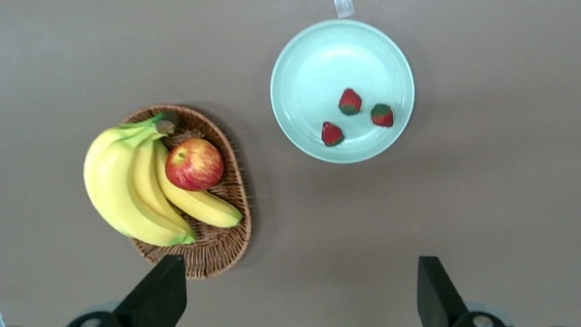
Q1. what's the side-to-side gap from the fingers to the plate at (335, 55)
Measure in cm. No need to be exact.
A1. Right: 2 cm

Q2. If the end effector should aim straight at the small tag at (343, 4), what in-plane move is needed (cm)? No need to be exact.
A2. Right: 3 cm and up: 18 cm

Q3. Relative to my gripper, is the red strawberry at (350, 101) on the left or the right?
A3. Right

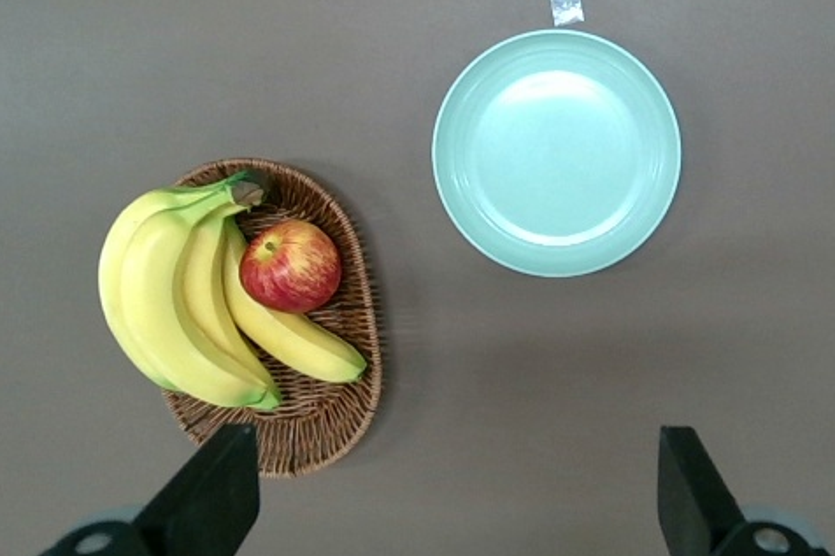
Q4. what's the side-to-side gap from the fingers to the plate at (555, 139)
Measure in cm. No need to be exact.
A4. Right: 5 cm

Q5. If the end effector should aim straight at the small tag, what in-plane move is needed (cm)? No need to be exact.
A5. Right: 6 cm and up: 17 cm

